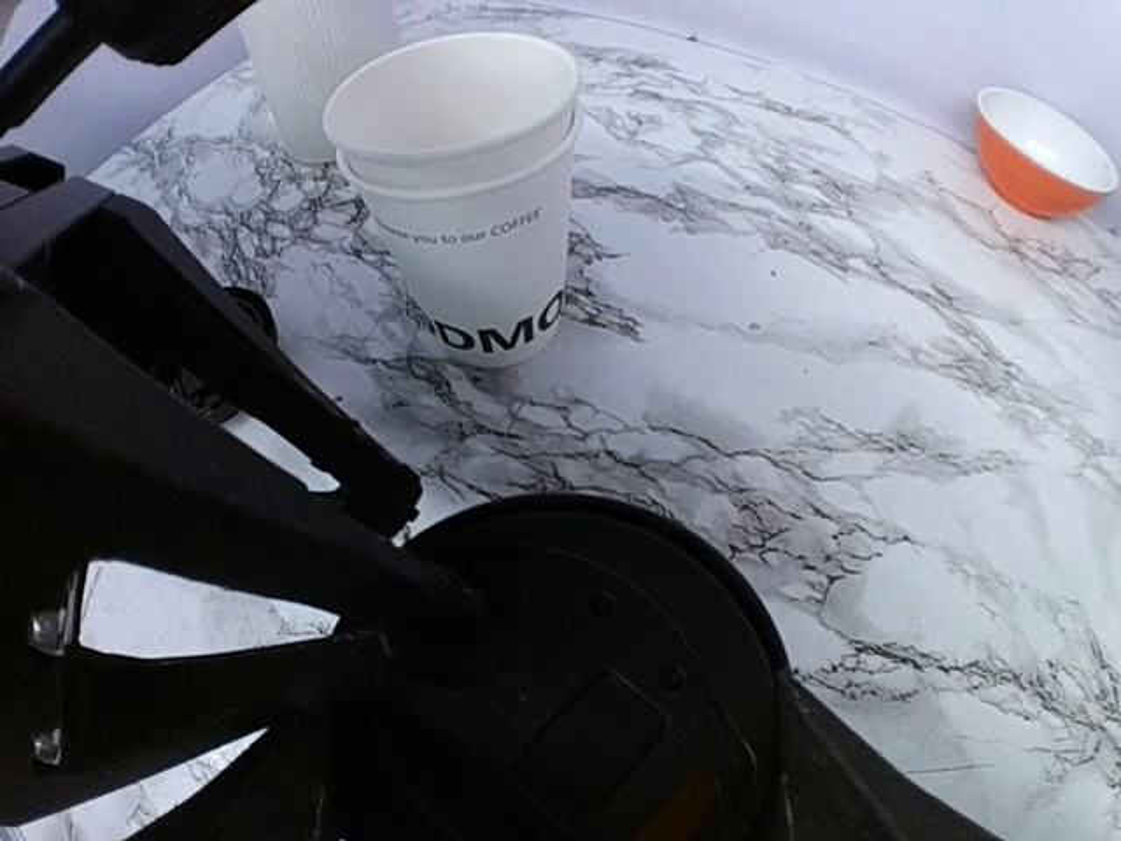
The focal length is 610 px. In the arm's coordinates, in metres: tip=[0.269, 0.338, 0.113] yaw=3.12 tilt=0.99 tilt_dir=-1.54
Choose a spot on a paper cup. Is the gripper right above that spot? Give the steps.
Paper cup: at (449, 113)
Spot straight below the gripper: (553, 721)
Error right in the picture ≈ -0.037 m
Error up in the picture ≈ 0.200 m
Picture right, in the arm's axes = (cos(yaw), sin(yaw)) = (cos(3.12), sin(3.12)) = (-1.000, 0.022)
Picture up, in the arm's axes = (-sin(yaw), cos(yaw)) = (-0.022, -1.000)
Move = error right * picture right + error up * picture up = -0.037 * (-1.000, 0.022) + 0.200 * (-0.022, -1.000) = (0.033, -0.201) m
New position = tip + move = (0.269, 0.338) + (0.033, -0.201) = (0.302, 0.137) m
Length of the move = sqrt(0.033^2 + (-0.201)^2) = 0.204 m
Lined up (within 0.02 m)? 0.204 >= 0.02, so no
